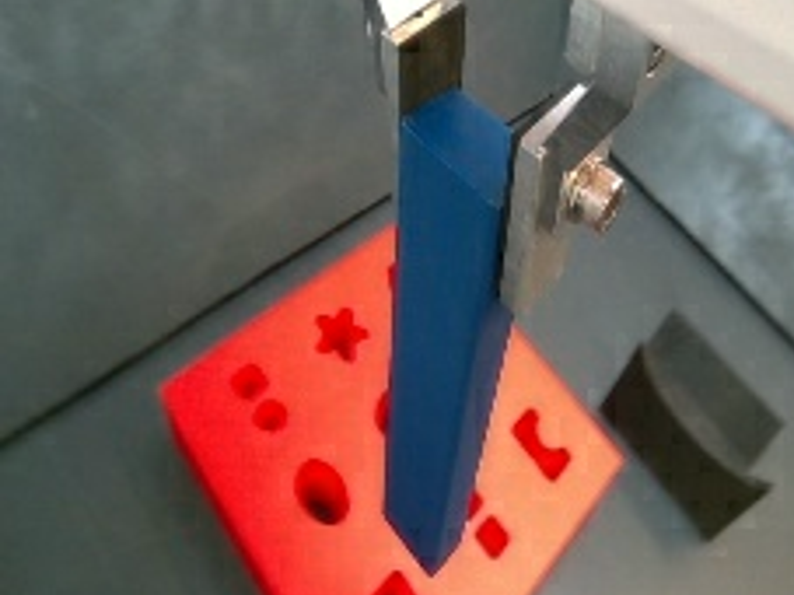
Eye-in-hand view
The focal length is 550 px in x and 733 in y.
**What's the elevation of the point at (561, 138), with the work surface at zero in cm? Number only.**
31.0

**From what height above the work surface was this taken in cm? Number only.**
37.6

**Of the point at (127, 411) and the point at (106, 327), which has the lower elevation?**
point at (127, 411)

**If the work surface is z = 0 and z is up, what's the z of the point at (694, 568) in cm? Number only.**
0.0

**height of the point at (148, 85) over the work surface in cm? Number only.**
10.7

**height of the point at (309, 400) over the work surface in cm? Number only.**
4.9

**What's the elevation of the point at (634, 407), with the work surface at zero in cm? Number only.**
3.2

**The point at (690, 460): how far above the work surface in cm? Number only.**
3.9

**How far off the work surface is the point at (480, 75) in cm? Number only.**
5.0

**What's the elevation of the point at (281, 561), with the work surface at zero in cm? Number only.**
4.8

